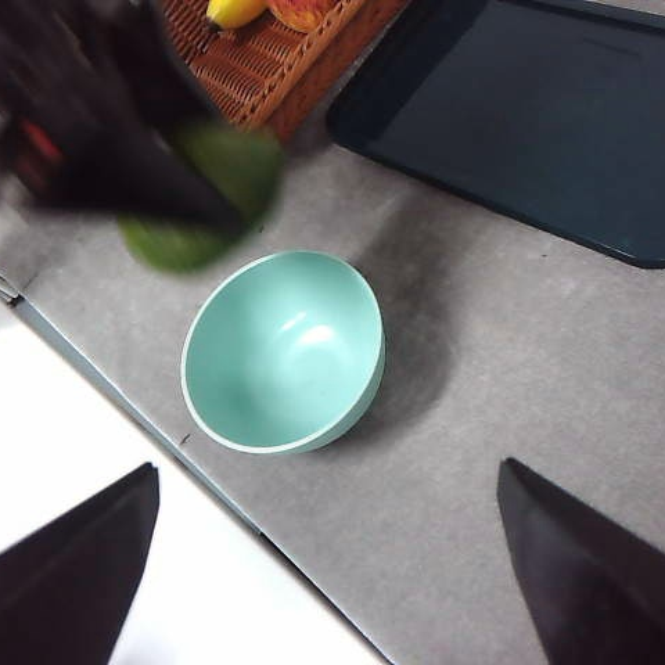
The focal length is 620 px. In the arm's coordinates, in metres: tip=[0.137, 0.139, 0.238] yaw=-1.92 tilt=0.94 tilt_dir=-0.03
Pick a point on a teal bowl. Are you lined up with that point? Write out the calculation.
Teal bowl: pixel (284, 347)
Going straight down, the gripper lands at: (505, 597)
Gap right in the image ≈ -0.117 m
Gap up in the image ≈ 0.148 m
Image right, in the arm's axes = (cos(yaw), sin(yaw)) = (cos(-1.92), sin(-1.92)) = (-0.342, -0.940)
Image up, in the arm's axes = (-sin(yaw), cos(yaw)) = (0.940, -0.342)
Move = gap right × image right + gap up × image up = -0.117 × (-0.342, -0.940) + 0.148 × (0.940, -0.342) = (0.179, 0.059) m
Goal = tip + move = (0.137, 0.139) + (0.179, 0.059) = (0.316, 0.198) m
Length of the move = √(0.179² + 0.059²) = 0.188 m
Lined up (within 0.02 m)? 0.188 ≥ 0.02, so no
